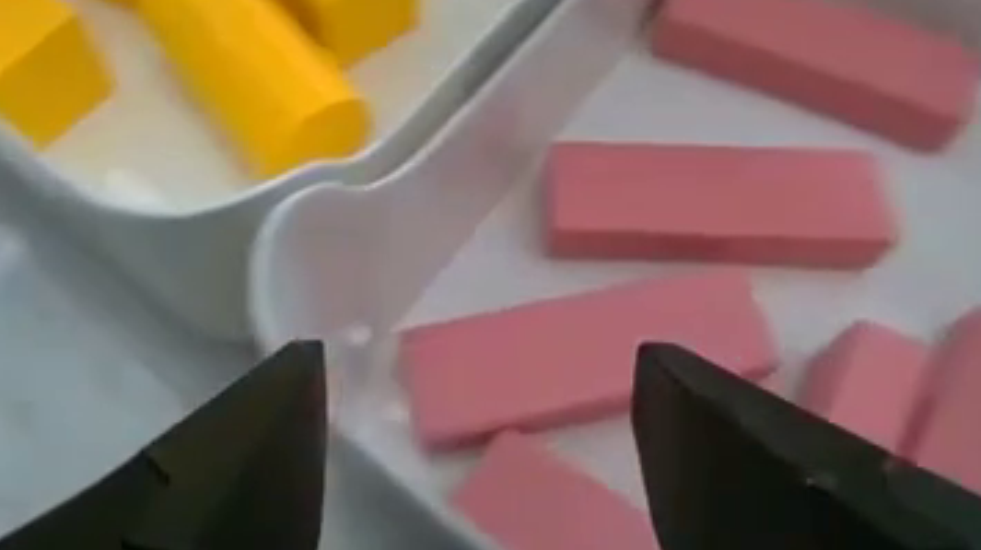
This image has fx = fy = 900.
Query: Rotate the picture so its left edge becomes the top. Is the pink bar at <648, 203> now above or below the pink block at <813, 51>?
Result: above
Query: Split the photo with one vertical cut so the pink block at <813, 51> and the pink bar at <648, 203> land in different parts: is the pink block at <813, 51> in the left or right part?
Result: right
